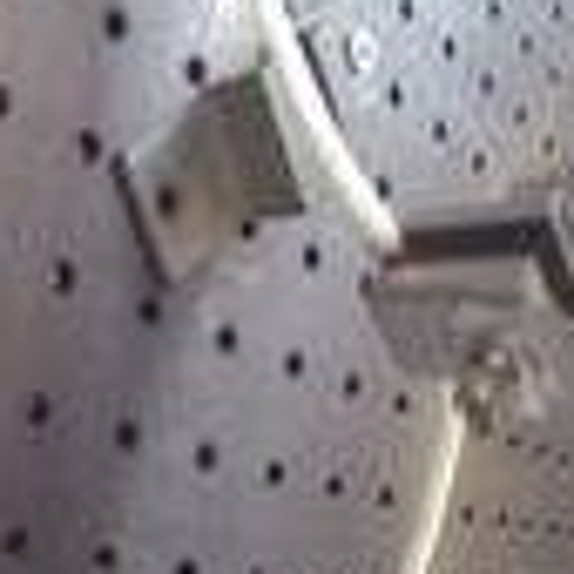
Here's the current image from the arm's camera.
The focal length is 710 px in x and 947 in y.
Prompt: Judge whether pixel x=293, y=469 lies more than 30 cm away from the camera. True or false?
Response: False.

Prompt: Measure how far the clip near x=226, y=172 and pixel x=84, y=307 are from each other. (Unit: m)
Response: 0.047 m.

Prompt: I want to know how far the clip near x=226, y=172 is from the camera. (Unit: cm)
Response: 18.8 cm.

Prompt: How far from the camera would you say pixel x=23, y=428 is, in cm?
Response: 15.8 cm.

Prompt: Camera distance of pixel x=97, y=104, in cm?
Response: 16.8 cm.

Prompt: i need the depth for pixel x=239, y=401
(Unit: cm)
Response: 19.7 cm.

